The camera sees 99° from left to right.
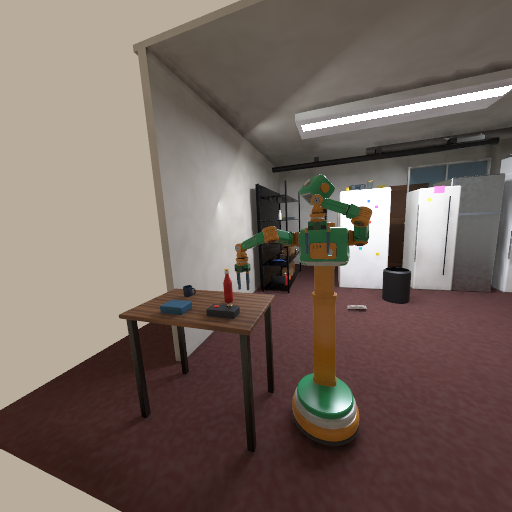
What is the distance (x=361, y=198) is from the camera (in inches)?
144.19

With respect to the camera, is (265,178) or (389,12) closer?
(389,12)

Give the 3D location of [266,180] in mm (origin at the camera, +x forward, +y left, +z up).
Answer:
(4883, -238, 1710)

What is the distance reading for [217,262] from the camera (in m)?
2.763

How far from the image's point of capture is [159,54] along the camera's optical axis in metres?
1.754

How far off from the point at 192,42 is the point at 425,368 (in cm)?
325.4

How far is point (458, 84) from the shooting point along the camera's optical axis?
224.0cm

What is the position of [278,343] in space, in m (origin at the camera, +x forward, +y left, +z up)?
(2.338, -0.244, -0.949)

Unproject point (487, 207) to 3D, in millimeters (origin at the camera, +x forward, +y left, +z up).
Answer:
(3252, -3493, 732)

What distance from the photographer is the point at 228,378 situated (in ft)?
6.083

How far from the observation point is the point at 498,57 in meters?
2.000

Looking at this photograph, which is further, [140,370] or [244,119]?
[244,119]

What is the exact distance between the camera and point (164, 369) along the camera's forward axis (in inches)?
79.29

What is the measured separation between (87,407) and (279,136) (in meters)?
4.087

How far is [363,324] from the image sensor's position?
2.647 metres

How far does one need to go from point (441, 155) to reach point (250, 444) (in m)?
6.520

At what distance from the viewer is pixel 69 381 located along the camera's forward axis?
6.304 feet

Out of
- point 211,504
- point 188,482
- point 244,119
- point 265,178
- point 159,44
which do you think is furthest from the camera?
point 265,178

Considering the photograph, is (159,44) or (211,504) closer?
(211,504)

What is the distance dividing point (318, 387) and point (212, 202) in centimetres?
216.9

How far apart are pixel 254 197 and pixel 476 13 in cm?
309.2

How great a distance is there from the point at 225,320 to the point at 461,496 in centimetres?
138.4

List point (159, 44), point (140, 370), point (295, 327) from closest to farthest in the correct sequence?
point (140, 370) < point (159, 44) < point (295, 327)
